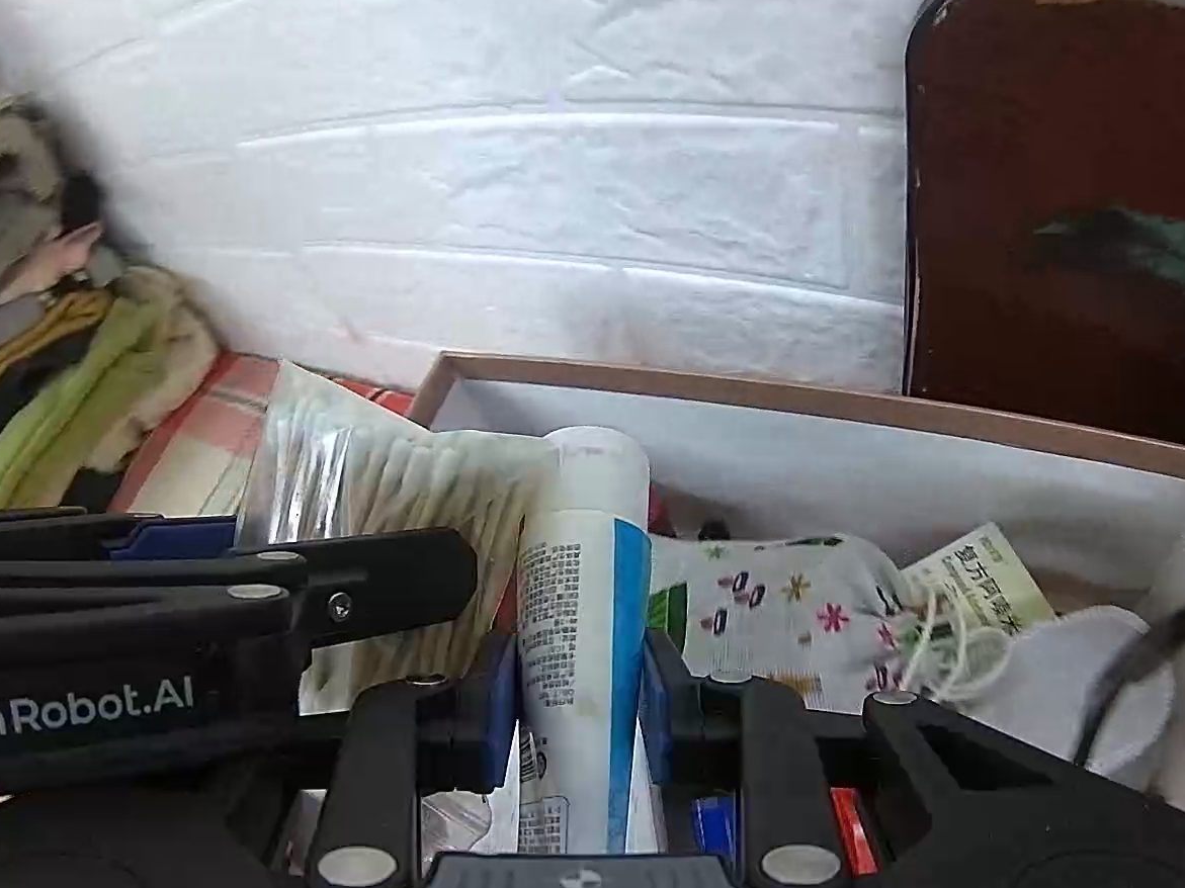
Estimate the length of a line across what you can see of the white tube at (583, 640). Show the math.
Physical span ≈ 2.0 cm
Edge pixels: (519, 638), (642, 643)
Span in pixels = sqrt((642 - 519)^2 + (643 - 638)^2) = 123 px
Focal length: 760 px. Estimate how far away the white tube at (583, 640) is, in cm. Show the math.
Depth = focal length * physical span / span in pixels = 760 * 2.0 / 123 = 12.4 cm
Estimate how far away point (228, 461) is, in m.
0.49
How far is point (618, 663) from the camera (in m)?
0.12
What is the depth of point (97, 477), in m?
0.50
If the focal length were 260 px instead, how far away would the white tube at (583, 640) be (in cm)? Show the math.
Depth = focal length * physical span / span in pixels = 260 * 2.0 / 123 = 4.2 cm
